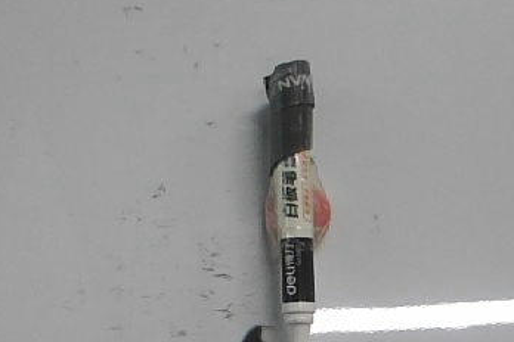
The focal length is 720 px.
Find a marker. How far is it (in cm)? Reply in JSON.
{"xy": [297, 204], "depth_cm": 31.1}
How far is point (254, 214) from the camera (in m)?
0.34
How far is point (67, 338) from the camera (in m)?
0.33
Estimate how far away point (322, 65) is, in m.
0.35
